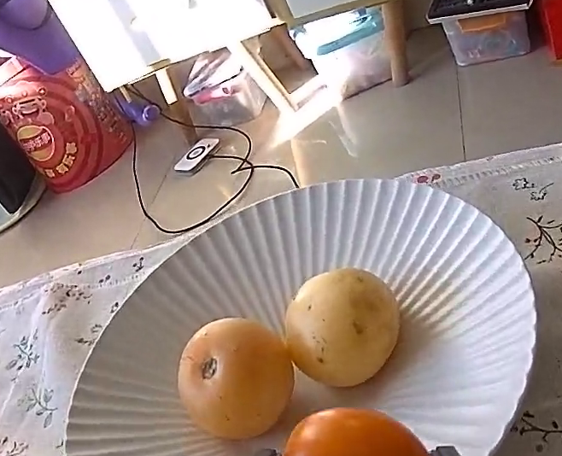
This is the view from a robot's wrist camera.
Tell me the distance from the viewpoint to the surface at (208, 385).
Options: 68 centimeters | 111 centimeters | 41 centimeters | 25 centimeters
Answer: 25 centimeters
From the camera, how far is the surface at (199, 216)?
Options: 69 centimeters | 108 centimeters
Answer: 108 centimeters
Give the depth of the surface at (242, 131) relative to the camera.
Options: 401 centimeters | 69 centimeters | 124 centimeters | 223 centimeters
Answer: 124 centimeters
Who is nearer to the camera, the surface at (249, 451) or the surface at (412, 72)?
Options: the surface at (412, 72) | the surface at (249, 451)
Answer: the surface at (249, 451)
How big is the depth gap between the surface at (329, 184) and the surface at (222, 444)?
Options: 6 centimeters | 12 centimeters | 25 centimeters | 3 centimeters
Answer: 6 centimeters
